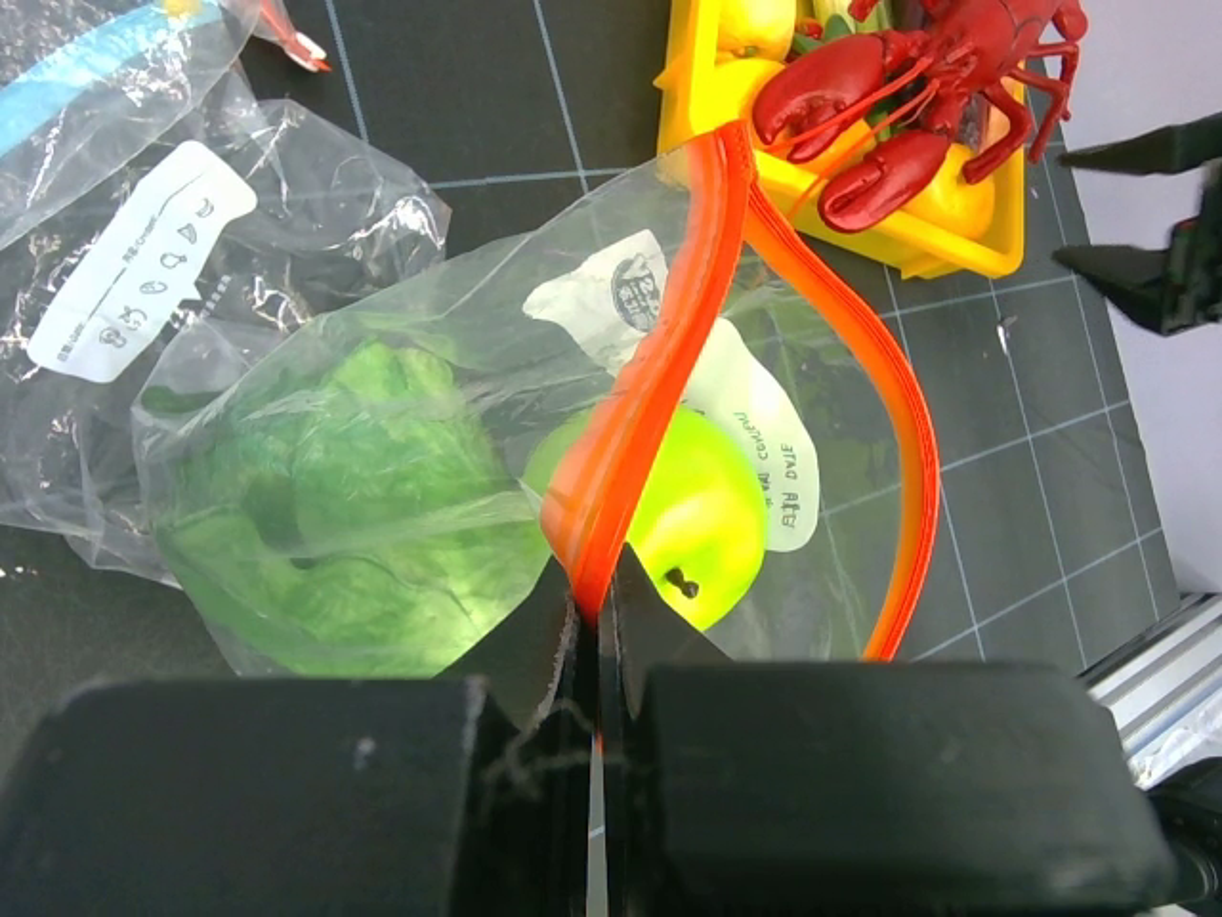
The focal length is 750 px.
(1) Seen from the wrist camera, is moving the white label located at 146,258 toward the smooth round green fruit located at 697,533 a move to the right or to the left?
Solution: Right
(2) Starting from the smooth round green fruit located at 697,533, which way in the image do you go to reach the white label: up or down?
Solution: Up
